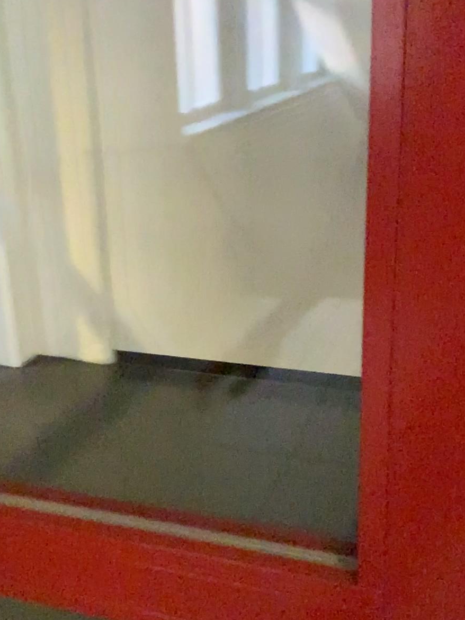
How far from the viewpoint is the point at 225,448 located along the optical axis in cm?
311

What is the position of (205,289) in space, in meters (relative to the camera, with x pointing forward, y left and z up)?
(3.68, 0.12, 0.09)

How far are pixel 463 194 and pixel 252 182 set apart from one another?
9.70 feet

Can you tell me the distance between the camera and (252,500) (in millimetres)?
2745

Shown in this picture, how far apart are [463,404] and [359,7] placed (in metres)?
2.78

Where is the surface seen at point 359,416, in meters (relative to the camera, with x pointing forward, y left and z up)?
(0.64, -0.10, -0.08)

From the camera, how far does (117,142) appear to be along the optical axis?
359 cm

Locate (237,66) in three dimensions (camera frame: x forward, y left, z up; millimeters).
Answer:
(3308, -16, 944)

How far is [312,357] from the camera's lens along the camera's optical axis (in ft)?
11.4

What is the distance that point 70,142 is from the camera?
3.64 metres

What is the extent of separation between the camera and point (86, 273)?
12.6 feet

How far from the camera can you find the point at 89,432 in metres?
3.28

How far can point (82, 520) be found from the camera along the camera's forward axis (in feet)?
2.46

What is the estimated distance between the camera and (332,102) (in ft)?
10.6

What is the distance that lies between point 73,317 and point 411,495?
3426 millimetres
